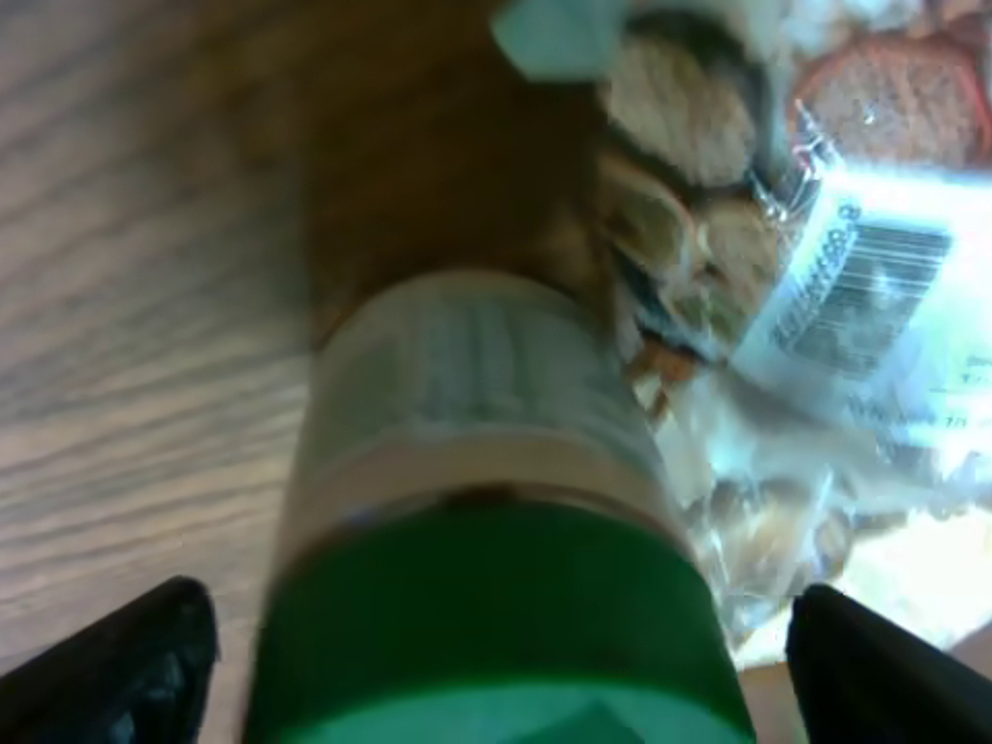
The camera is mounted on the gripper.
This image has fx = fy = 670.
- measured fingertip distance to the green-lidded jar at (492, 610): 1.2 in
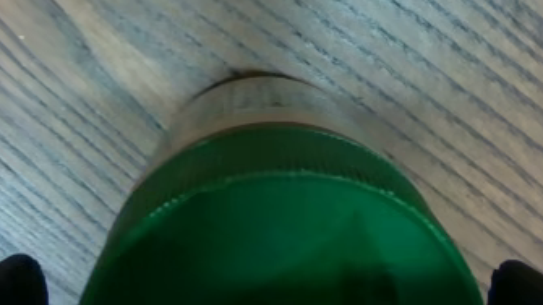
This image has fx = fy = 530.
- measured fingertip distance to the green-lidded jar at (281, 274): 0.7 in
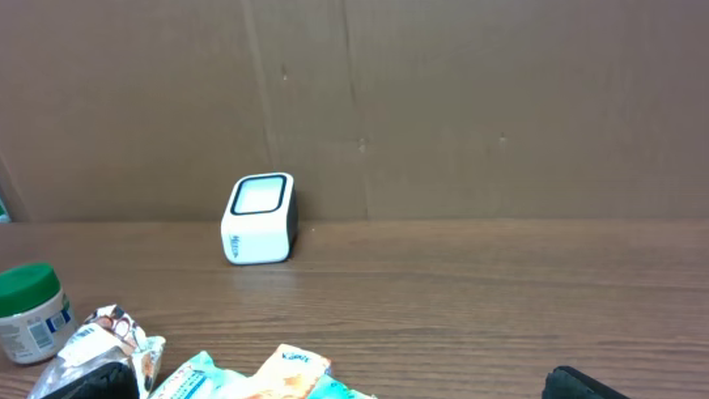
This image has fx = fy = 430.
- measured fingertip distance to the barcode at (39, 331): 17.6 in
